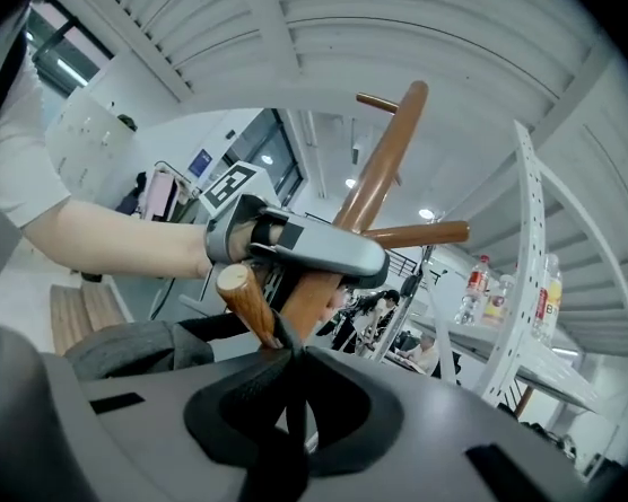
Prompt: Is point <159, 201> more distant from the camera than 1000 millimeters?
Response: Yes

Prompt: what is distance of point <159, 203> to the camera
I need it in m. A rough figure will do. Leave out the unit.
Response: 1.62

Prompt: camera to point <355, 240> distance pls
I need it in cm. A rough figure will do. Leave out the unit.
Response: 13

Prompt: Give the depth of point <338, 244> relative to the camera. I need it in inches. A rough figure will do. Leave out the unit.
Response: 5

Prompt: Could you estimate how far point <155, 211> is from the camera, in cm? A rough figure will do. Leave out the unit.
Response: 159

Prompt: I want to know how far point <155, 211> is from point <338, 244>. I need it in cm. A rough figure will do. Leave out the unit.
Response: 249

